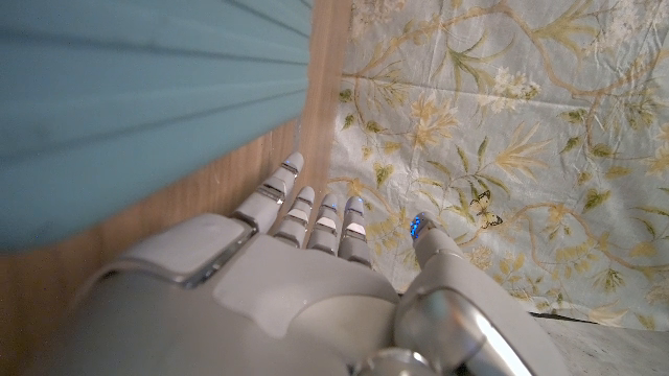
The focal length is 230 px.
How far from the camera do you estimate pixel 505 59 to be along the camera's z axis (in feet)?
1.400

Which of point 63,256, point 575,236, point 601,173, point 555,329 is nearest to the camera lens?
point 63,256

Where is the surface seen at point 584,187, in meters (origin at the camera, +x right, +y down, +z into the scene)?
(0.501, -0.016, 0.472)

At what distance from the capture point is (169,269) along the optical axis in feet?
0.180

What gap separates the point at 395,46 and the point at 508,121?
0.260 meters

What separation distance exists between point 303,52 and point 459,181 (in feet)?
1.610

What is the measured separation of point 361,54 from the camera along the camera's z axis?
47.1 cm

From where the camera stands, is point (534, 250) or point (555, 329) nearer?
point (534, 250)

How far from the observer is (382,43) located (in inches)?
18.05

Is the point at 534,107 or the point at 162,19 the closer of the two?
the point at 162,19

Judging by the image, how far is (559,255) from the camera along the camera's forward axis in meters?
0.523

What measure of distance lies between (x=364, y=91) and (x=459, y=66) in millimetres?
184

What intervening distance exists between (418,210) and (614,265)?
450 millimetres

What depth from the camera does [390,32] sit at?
451 millimetres

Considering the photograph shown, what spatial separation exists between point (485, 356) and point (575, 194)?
0.628 metres

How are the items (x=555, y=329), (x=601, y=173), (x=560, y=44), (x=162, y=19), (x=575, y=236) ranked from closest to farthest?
(x=162, y=19)
(x=560, y=44)
(x=601, y=173)
(x=575, y=236)
(x=555, y=329)

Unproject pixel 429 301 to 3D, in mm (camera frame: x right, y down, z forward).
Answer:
(22, 24, 57)

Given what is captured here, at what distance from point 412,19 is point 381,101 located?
144 mm

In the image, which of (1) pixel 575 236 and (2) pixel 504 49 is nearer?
(2) pixel 504 49

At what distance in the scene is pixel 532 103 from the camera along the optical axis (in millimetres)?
439

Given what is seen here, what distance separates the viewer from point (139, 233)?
9.2 cm

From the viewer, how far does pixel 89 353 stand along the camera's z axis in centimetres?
4.2

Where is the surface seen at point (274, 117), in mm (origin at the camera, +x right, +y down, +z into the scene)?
(-23, -26, 83)
